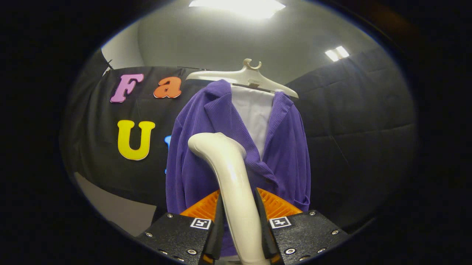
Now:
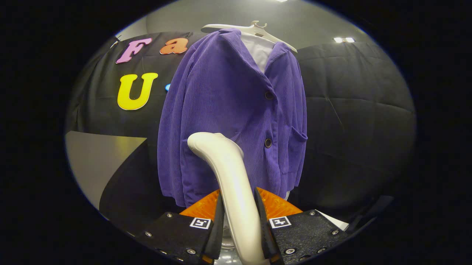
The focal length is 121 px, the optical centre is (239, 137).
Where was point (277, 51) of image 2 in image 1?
[277, 114]
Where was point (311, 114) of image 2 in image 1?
[316, 155]
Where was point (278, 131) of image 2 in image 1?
hidden
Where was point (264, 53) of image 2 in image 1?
[263, 119]
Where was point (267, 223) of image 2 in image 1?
on the gripper
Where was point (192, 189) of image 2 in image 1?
hidden
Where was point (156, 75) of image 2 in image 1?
[153, 124]
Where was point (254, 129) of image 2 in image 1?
hidden
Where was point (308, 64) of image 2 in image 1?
[307, 97]
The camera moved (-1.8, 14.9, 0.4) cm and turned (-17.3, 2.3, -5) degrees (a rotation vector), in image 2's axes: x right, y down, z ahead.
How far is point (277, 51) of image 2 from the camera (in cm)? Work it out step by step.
In image 1: (277, 114)
Lens distortion: too large to triangulate
Depth ≈ 24.4 cm
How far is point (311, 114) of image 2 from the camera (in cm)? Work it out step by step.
In image 1: (316, 155)
Lens distortion: too large to triangulate
Depth ≈ 70.9 cm
